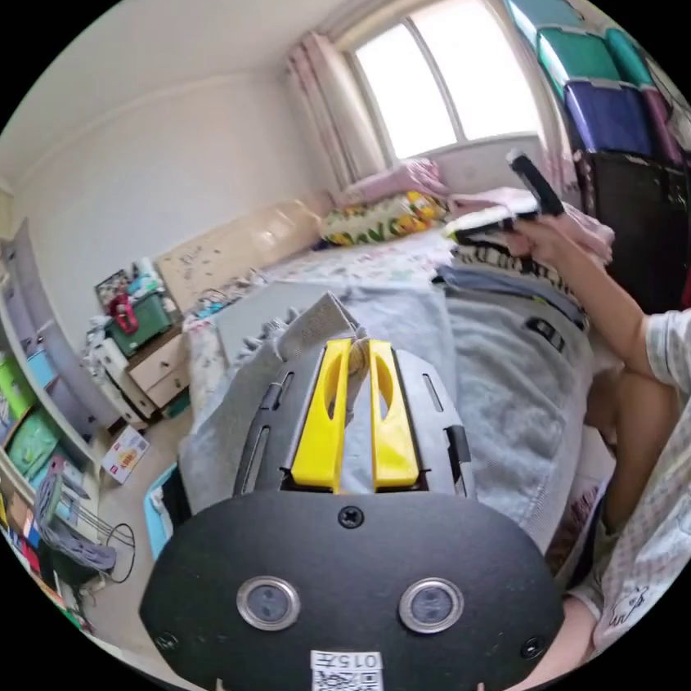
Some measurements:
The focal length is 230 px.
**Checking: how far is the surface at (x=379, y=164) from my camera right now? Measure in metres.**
roughly 2.92 metres

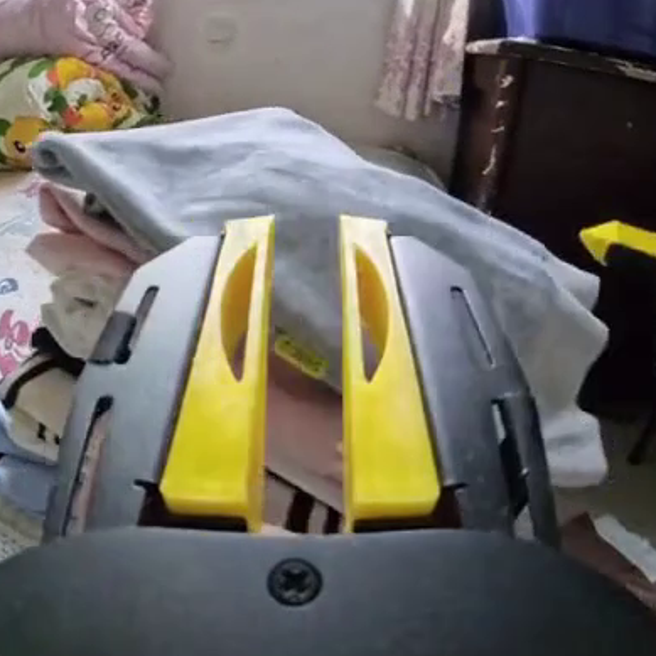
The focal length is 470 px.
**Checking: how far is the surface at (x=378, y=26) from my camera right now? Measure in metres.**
roughly 2.07 metres

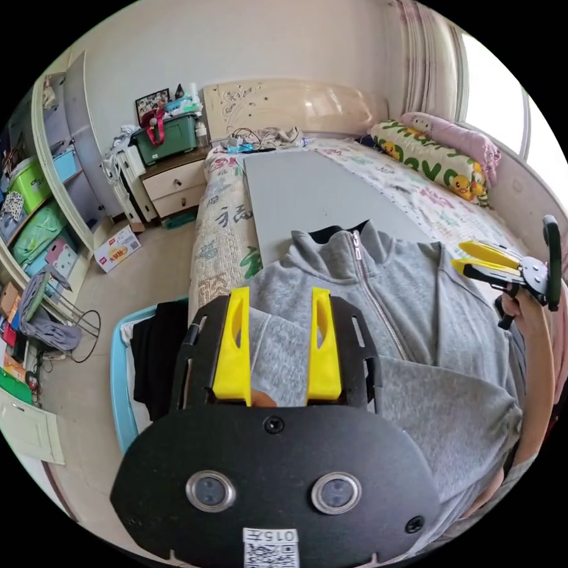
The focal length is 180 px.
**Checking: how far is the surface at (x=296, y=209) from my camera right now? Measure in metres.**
roughly 0.77 metres

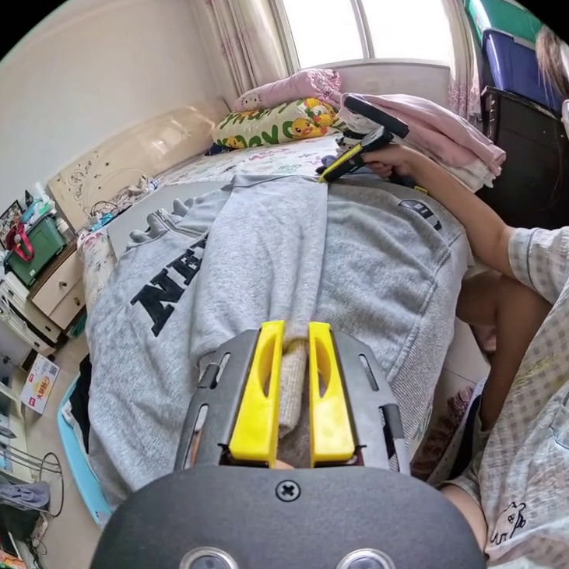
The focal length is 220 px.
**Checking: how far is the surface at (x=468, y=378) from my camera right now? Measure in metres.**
roughly 0.90 metres

